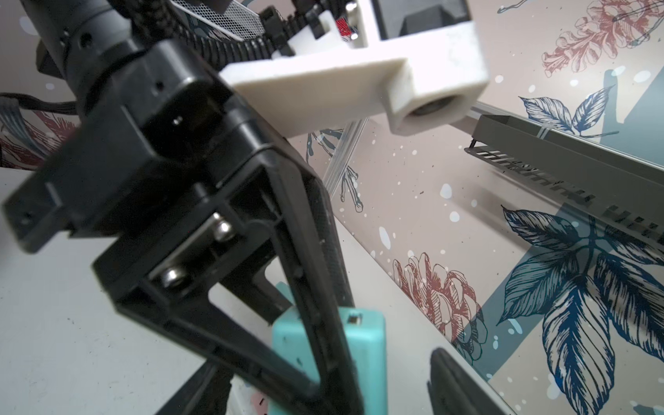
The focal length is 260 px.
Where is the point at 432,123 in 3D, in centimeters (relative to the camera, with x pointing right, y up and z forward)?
(4.1, 3.2, 10.8)

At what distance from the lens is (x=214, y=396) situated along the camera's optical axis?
0.079 metres

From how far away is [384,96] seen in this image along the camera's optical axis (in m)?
0.101

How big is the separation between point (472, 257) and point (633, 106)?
0.350 meters

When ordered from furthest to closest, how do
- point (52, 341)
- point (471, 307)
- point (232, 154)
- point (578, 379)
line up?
1. point (471, 307)
2. point (578, 379)
3. point (52, 341)
4. point (232, 154)

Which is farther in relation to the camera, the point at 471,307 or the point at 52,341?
the point at 471,307

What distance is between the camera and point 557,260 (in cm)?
48.3

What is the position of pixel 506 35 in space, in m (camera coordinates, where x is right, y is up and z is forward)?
(0.378, 0.349, 0.576)

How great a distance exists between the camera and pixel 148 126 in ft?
0.209

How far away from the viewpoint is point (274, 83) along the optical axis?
0.088 m

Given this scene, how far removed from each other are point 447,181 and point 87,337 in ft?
2.230

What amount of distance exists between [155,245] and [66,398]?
289 millimetres

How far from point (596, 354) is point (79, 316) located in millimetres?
742

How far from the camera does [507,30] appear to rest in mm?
575

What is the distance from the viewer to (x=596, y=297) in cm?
44.2

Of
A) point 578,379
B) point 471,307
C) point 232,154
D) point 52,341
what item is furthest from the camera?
point 471,307

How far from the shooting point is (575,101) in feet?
1.587

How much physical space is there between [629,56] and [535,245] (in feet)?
1.074

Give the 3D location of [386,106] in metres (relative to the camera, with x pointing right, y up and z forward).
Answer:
(0.021, 0.037, 0.103)

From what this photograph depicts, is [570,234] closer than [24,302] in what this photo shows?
No

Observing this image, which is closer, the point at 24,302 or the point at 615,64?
the point at 24,302

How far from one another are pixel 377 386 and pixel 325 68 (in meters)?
0.099

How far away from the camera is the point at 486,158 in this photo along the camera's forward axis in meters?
0.460
